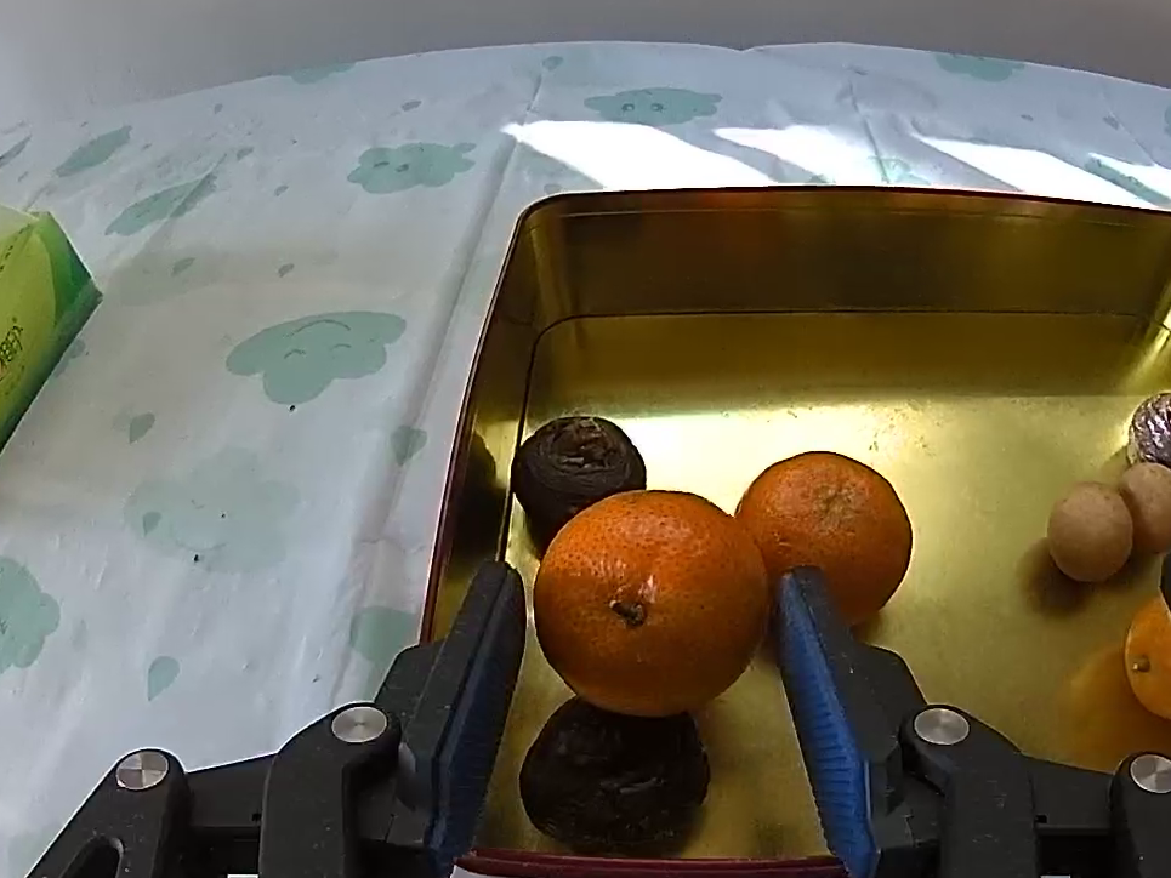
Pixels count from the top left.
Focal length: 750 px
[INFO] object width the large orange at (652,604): 0.037m
